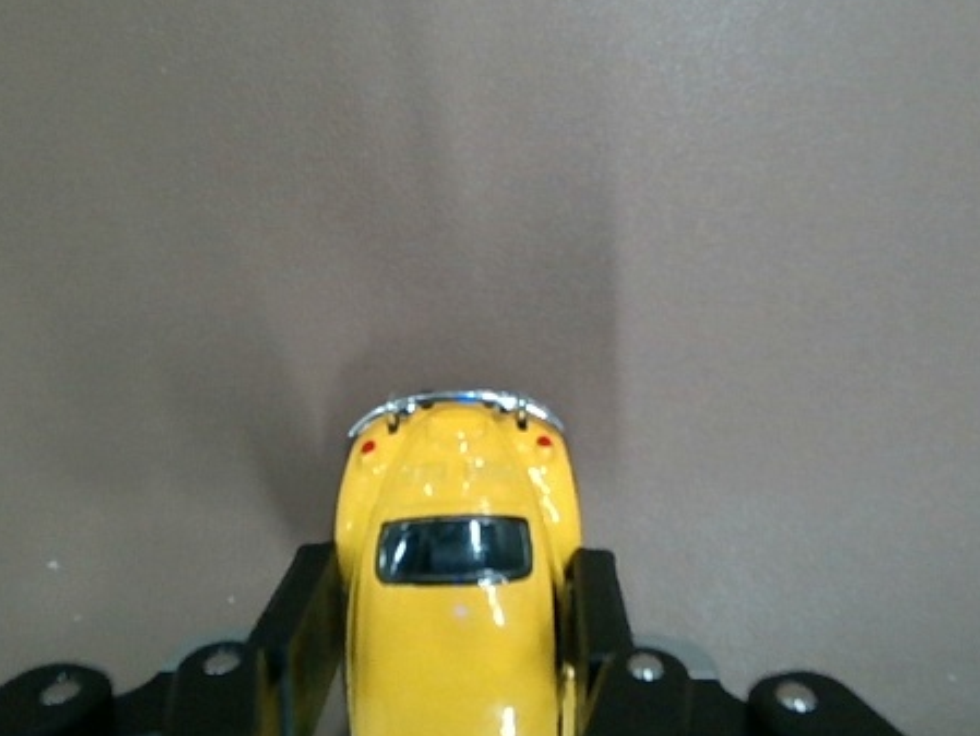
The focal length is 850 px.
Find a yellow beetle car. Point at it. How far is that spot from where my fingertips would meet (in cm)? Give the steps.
Where the fingertips would meet: pixel (460, 597), depth ≈ 16.4 cm
Yellow beetle car: pixel (459, 603), depth ≈ 13.6 cm
Forward = object depth - fingertip depth = 13.6 - 16.4 = -2.8 cm
Right of the fingertips ≈ 0.2 cm
Down from the fingertips ≈ -0.9 cm
Straight-line distance = √(forward² + right² + down²) = √((-2.8)² + 0.2² + (-0.9)²) = 2.9 cm
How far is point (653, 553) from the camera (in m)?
0.172
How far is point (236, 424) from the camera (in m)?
0.166
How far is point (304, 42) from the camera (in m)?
0.161
